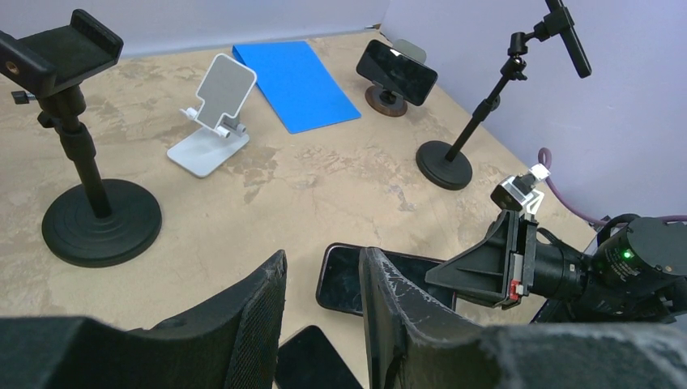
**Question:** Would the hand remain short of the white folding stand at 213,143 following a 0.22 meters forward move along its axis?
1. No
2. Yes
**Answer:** 2

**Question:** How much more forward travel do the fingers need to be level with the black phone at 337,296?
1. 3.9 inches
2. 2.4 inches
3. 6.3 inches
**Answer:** 1

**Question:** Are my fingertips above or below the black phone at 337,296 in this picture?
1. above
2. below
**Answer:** 1

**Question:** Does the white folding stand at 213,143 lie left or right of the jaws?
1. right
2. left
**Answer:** 2

